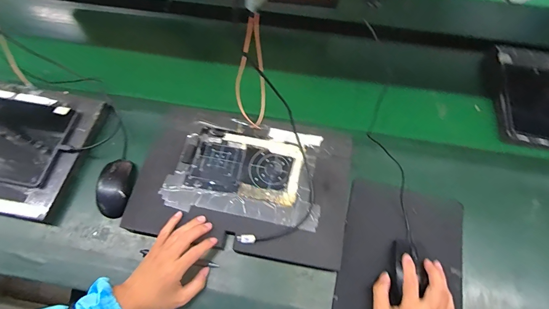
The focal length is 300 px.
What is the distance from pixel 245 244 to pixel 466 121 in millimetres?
527

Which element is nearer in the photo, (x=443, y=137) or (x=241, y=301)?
(x=241, y=301)

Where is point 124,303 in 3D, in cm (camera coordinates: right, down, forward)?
(-22.1, 22.1, 45.1)

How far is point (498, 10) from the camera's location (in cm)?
91.2

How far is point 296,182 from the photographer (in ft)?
1.843

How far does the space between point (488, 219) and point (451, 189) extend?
0.085 metres

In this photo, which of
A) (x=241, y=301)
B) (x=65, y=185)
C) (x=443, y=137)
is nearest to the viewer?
(x=241, y=301)

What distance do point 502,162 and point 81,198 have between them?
82.0 centimetres

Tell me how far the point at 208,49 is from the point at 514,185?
0.827m

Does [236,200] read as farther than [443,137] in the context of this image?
No

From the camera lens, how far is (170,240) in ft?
1.609

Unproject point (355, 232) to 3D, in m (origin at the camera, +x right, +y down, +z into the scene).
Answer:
(0.145, 0.139, 0.547)

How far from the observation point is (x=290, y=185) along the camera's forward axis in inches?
21.98

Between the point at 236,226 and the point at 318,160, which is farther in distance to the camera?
the point at 318,160

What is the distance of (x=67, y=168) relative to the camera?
56.7cm

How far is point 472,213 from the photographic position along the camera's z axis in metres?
0.579

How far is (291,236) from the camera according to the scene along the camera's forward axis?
0.521m

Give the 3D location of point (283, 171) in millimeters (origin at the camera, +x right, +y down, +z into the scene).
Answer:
(18, 32, 571)

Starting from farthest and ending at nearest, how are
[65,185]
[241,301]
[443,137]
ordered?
[443,137] → [65,185] → [241,301]

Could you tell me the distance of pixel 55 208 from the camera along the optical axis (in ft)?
1.777

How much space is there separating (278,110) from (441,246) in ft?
1.318

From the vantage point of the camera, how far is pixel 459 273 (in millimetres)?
517

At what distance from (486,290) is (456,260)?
64 mm
